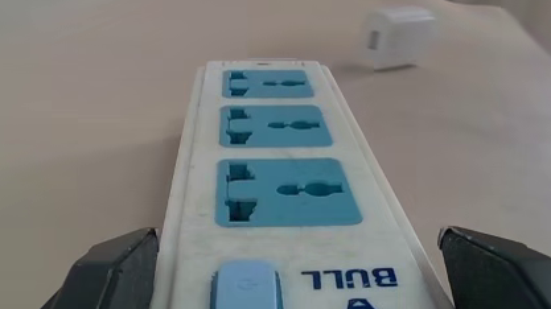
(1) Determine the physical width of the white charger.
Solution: approx. 1.5in
